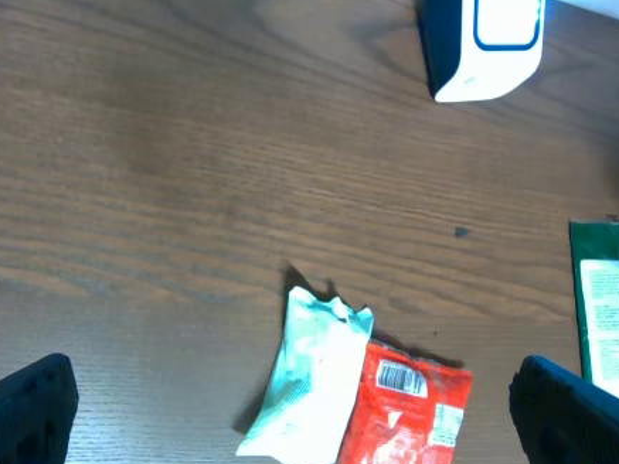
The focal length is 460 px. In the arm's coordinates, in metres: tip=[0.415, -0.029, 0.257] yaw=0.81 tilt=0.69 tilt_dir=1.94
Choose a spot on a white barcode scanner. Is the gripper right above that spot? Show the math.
White barcode scanner: at (482, 7)
Where the gripper would land: (170, 315)
Offset right in the picture ≈ 0.230 m
Offset up in the picture ≈ 0.251 m
Picture right, in the arm's axes = (cos(yaw), sin(yaw)) = (cos(0.81), sin(0.81)) = (0.689, 0.724)
Picture up, in the arm's axes = (-sin(yaw), cos(yaw)) = (-0.724, 0.689)
Move = offset right × picture right + offset up × picture up = 0.230 × (0.689, 0.724) + 0.251 × (-0.724, 0.689) = (-0.023, 0.339) m
Target = tip + move = (0.415, -0.029) + (-0.023, 0.339) = (0.392, 0.310) m
Distance to move = √((-0.023)² + 0.339²) = 0.340 m
Lined up (within 0.02 m)? 0.340 ≥ 0.02, so no
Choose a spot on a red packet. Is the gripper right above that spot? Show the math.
Red packet: at (414, 389)
Where the gripper would land: (170, 315)
Offset right in the picture ≈ 0.188 m
Offset up in the picture ≈ -0.058 m
Picture right, in the arm's axes = (cos(yaw), sin(yaw)) = (cos(0.81), sin(0.81)) = (0.689, 0.724)
Picture up, in the arm's axes = (-sin(yaw), cos(yaw)) = (-0.724, 0.689)
Move = offset right × picture right + offset up × picture up = 0.188 × (0.689, 0.724) + (-0.058) × (-0.724, 0.689) = (0.172, 0.096) m
Target = tip + move = (0.415, -0.029) + (0.172, 0.096) = (0.587, 0.067) m
Distance to move = √(0.172² + 0.096²) = 0.197 m
Lined up (within 0.02 m)? 0.197 ≥ 0.02, so no
